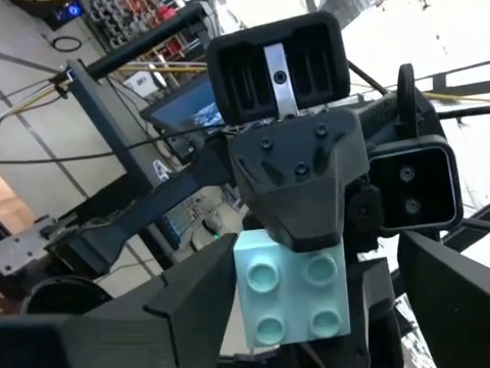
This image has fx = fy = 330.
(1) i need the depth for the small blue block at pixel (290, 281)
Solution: 95 mm.
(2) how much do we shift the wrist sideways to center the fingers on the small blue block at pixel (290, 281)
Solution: I'd say 10 mm to the left.
